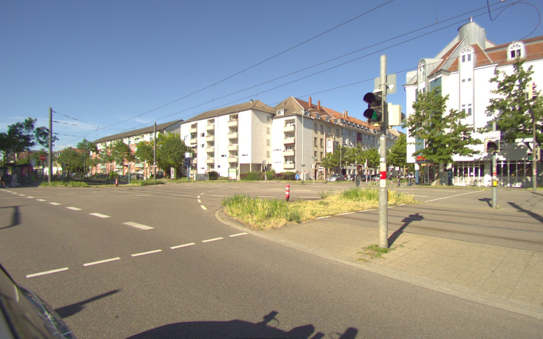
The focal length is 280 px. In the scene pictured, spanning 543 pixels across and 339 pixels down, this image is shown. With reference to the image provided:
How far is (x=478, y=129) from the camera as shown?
33.3 metres

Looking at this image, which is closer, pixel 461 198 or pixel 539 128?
pixel 461 198

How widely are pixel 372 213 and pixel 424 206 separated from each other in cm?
375

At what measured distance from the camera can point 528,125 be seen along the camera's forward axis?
25204 millimetres

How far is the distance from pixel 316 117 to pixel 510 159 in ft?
134

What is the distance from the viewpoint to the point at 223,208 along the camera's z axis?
10547mm

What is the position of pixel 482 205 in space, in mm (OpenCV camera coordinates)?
(9664, 1614, 12680)

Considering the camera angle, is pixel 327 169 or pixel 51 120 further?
pixel 327 169

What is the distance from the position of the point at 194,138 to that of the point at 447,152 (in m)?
61.7

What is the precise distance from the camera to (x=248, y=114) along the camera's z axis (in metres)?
60.4

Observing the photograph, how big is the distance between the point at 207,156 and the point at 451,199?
60.2m

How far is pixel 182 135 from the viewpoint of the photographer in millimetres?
77174

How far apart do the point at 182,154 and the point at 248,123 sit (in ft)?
50.1

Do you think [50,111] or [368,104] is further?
[50,111]

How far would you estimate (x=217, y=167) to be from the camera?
57930 mm

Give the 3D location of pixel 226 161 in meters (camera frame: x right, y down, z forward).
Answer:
(-9.36, -1.60, 64.85)

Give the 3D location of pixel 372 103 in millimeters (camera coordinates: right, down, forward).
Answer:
(1873, -1123, 5039)

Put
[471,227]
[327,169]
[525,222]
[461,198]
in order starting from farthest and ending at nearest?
1. [327,169]
2. [461,198]
3. [525,222]
4. [471,227]

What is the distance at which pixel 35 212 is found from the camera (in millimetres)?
11048

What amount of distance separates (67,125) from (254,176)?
106 ft

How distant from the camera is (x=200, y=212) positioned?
10195 millimetres

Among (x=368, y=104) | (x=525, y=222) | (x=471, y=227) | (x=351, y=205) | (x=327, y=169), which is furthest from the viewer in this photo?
(x=327, y=169)

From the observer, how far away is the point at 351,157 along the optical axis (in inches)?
2591
